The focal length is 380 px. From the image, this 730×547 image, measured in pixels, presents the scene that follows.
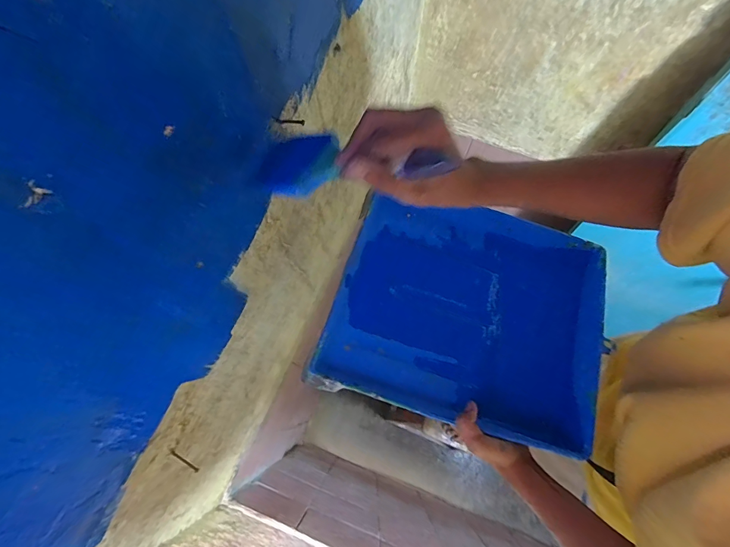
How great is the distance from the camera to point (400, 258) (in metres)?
0.536

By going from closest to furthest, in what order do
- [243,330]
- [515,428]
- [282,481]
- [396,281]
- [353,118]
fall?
[515,428]
[396,281]
[243,330]
[353,118]
[282,481]

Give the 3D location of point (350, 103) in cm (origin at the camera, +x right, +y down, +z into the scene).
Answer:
(-2.4, -28.5, 64.0)

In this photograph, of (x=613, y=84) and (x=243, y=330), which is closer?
(x=243, y=330)

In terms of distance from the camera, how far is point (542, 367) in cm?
49.2

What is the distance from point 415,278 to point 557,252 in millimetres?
209

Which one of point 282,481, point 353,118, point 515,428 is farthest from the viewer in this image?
point 282,481

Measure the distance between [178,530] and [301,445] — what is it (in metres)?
1.030

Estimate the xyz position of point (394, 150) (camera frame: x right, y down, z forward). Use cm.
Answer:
(2.3, -9.4, 29.1)

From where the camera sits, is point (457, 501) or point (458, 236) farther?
point (457, 501)

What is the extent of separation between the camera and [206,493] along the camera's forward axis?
2.434 feet

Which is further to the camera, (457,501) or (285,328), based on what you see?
(457,501)

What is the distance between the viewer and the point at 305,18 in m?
0.471

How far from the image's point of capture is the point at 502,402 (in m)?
0.474

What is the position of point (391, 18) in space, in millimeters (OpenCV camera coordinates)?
(48, -454, 677)

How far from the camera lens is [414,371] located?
48.6 centimetres

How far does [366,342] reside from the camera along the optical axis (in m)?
0.488

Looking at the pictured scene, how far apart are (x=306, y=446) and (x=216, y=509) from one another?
90.2 cm

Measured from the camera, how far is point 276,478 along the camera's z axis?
111.7 centimetres

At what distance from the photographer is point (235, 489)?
0.911 metres

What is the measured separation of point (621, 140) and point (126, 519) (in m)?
1.239

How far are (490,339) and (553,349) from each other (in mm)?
81

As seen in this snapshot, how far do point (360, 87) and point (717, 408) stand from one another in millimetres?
622
